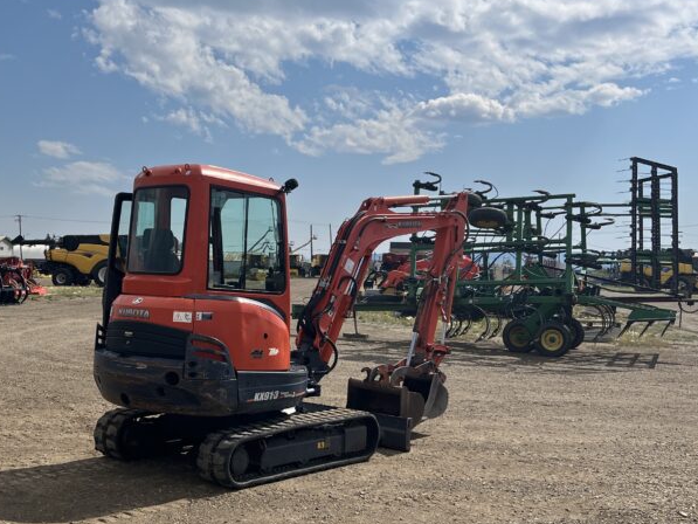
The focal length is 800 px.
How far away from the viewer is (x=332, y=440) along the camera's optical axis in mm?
7657

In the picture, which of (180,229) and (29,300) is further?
(29,300)

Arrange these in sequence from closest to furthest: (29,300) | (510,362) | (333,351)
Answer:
(333,351) → (510,362) → (29,300)

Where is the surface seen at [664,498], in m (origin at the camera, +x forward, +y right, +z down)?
(7.08, 2.70, 2.04)

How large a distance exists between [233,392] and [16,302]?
970 inches

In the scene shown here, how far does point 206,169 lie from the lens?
7020 mm

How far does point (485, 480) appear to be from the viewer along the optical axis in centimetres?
747

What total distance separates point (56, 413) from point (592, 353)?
493 inches

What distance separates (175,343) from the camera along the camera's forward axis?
21.9ft

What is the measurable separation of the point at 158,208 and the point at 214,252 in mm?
674

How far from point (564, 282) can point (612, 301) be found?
107cm

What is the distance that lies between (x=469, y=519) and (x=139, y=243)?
3.73 meters

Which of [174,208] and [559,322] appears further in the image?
[559,322]

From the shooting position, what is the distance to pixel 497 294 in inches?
754

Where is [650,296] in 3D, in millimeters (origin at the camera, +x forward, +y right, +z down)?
(18245, 6548, 783)

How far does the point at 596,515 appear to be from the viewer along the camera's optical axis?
21.5 feet

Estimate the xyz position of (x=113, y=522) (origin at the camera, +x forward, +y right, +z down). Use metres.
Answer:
(5.80, -1.77, 1.97)

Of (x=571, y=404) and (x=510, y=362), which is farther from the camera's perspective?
(x=510, y=362)

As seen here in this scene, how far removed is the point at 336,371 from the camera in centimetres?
1475

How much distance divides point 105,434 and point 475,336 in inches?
600

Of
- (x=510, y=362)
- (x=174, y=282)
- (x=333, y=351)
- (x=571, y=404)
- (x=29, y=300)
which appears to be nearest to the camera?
(x=174, y=282)

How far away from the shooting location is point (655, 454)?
28.7 feet

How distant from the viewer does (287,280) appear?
7540mm
